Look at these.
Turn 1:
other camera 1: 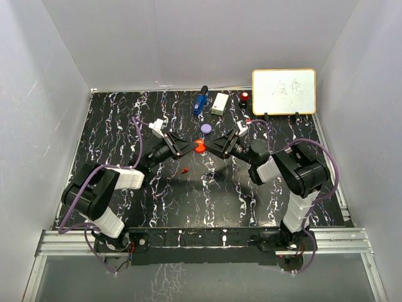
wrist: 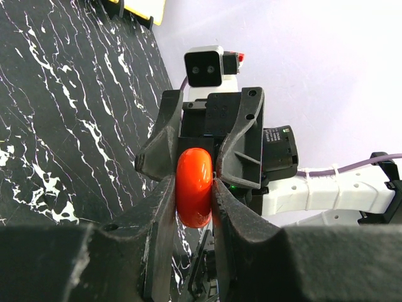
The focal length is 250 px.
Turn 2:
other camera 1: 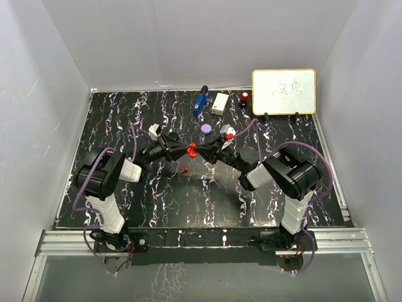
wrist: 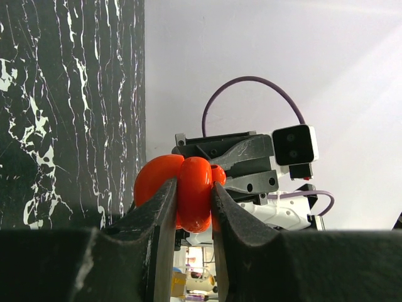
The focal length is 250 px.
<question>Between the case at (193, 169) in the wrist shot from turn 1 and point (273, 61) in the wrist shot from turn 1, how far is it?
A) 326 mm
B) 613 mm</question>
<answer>B</answer>
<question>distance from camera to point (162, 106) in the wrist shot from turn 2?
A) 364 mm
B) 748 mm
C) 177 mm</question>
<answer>B</answer>
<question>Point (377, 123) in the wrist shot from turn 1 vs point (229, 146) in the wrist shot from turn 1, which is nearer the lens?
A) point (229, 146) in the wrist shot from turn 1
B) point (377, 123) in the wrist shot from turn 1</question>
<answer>A</answer>
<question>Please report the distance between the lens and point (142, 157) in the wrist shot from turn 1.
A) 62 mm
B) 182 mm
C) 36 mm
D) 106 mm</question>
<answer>B</answer>
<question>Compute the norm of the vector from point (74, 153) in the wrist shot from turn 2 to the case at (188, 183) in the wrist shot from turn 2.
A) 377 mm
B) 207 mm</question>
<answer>B</answer>
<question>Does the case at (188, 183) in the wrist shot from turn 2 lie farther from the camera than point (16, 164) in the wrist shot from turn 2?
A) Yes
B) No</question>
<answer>B</answer>
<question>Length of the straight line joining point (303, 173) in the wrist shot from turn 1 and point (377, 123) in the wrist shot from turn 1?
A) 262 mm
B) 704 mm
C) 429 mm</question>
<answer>C</answer>
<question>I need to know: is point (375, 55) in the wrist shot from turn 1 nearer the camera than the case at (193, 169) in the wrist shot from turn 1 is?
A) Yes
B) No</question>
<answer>B</answer>
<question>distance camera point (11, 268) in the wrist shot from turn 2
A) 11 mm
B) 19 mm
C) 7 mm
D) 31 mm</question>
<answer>D</answer>
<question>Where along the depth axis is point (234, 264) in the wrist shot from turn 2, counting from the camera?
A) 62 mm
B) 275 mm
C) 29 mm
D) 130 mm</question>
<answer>A</answer>
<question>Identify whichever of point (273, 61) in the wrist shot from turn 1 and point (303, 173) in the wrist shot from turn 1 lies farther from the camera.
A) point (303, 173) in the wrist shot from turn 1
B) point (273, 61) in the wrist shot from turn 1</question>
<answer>B</answer>
